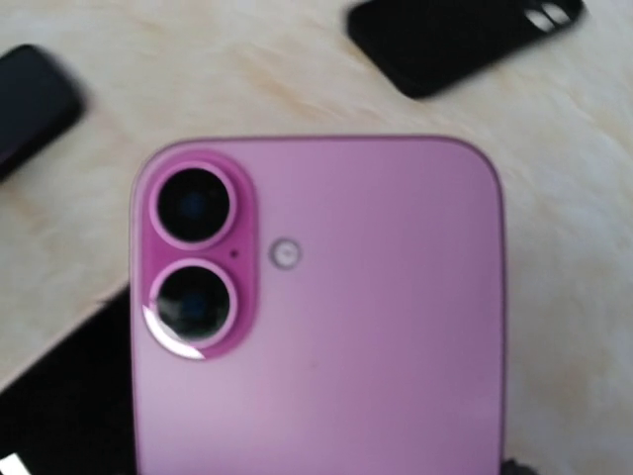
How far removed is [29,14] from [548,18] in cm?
33.7

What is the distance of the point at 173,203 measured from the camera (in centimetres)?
9.0

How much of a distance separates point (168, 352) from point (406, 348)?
0.04 metres

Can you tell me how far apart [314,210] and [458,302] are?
3.1cm

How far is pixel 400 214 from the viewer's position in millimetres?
89

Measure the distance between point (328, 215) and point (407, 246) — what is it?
15mm

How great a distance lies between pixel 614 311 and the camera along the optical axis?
0.21m

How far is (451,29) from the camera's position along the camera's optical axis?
276 millimetres

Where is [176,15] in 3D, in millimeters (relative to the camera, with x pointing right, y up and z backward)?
(-83, 136, -288)

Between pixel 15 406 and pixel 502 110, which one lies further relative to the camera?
pixel 502 110

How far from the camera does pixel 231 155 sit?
92mm

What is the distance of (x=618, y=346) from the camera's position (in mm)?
206

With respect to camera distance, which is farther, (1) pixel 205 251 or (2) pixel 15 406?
(2) pixel 15 406

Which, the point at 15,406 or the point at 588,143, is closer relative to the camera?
the point at 15,406

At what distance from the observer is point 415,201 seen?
9.0 cm

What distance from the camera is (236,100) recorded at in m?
0.26

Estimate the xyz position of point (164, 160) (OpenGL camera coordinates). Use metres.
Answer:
(-0.027, 0.014, -0.092)

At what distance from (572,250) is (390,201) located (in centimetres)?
17.6

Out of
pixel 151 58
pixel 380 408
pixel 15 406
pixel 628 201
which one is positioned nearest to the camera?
pixel 380 408

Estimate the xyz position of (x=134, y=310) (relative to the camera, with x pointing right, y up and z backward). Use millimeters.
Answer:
(-33, -13, -90)

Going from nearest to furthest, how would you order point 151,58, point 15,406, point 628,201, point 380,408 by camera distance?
point 380,408 → point 15,406 → point 628,201 → point 151,58

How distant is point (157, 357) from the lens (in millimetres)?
88
